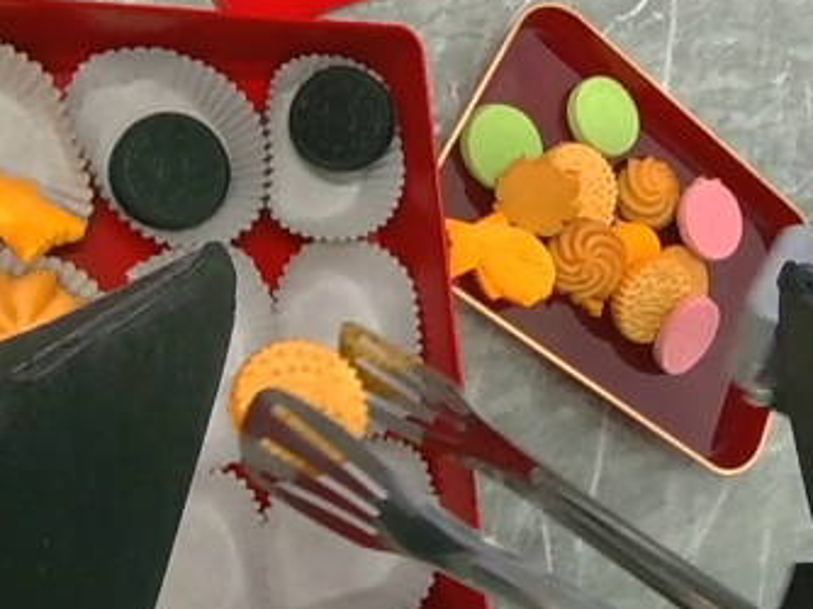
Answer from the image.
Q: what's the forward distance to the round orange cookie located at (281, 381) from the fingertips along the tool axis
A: 6 centimeters
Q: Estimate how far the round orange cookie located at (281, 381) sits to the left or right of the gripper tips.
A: left 8 centimeters
